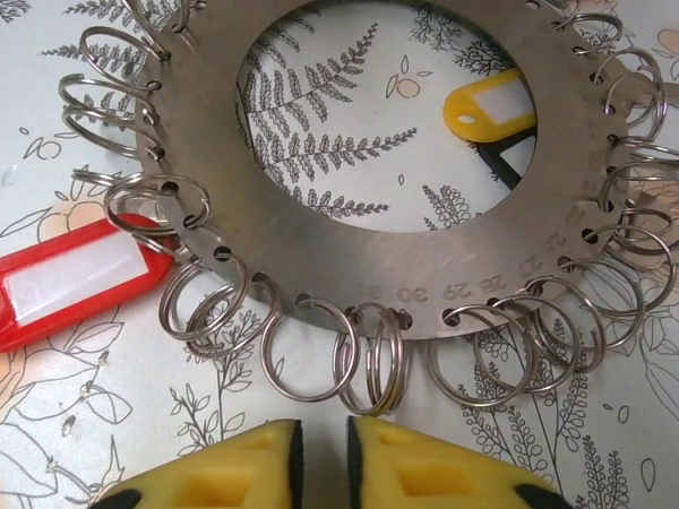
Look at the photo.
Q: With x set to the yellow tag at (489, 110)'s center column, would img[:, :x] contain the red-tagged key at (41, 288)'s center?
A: yes
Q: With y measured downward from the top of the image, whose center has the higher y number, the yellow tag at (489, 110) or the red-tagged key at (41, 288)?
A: the red-tagged key
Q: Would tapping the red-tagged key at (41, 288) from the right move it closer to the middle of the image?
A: no
